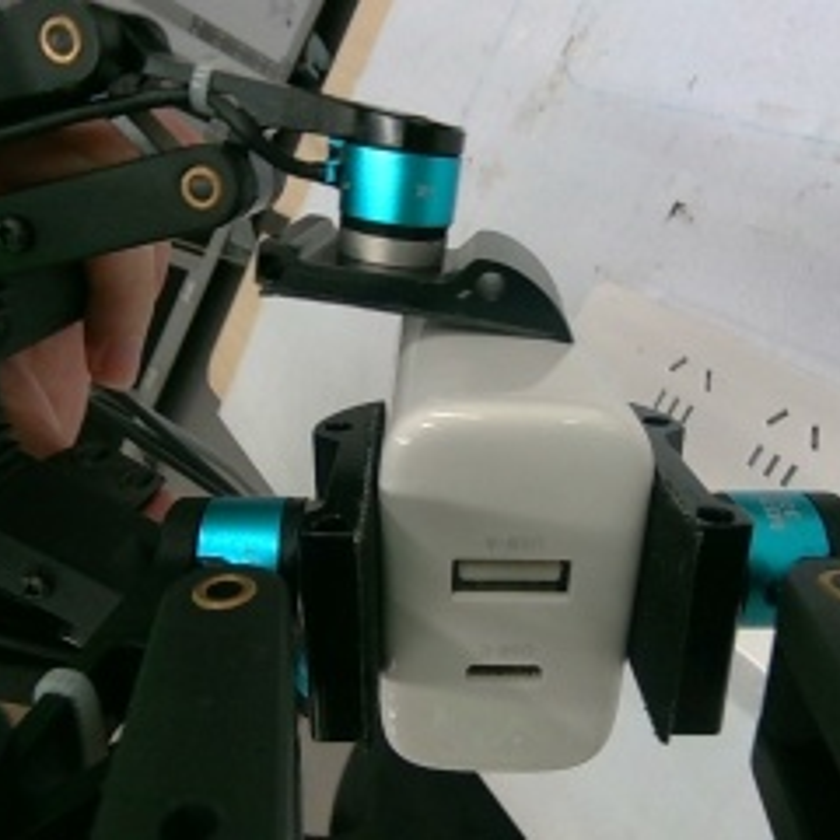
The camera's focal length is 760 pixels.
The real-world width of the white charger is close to 3.0 centimetres.
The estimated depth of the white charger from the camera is 8.4 centimetres.
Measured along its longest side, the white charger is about 5.6 centimetres.
